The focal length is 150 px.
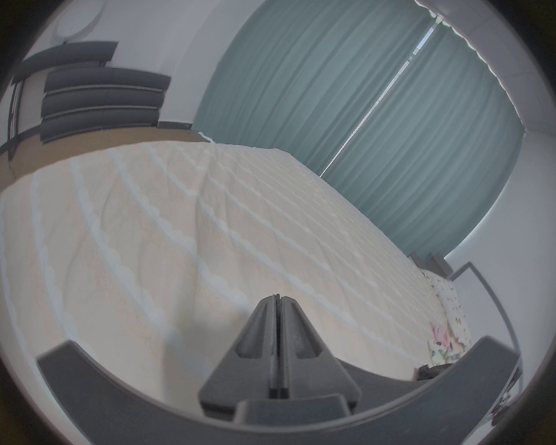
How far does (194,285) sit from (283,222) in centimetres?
22.1

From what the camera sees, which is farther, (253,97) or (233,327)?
(253,97)

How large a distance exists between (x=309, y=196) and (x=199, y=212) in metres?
0.428

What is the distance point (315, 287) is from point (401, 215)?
4.823ft

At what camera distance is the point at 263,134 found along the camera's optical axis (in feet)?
4.446

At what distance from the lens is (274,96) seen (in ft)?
3.797

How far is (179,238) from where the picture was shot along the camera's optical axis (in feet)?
0.528

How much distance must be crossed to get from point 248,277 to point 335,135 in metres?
1.364

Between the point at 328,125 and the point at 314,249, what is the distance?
1260mm

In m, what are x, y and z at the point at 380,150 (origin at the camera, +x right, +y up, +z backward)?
(0.865, 0.603, -1.037)

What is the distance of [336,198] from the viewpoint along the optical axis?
81.8 cm

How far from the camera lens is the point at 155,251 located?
0.455 ft

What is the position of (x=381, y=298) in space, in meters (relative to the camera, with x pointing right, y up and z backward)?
(0.266, -0.193, -0.311)

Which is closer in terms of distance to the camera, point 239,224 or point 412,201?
point 239,224

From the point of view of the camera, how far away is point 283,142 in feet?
4.341

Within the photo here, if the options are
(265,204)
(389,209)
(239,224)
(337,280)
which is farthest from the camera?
(389,209)

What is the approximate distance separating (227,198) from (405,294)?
0.672 meters

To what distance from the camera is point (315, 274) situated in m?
0.250

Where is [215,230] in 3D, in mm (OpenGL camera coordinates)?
(-90, -11, -210)

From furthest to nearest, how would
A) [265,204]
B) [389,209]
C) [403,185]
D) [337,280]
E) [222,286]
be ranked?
[389,209]
[403,185]
[265,204]
[337,280]
[222,286]

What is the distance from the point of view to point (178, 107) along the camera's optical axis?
1.238 m

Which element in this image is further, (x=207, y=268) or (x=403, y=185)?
(x=403, y=185)

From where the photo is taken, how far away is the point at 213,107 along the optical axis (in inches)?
54.61
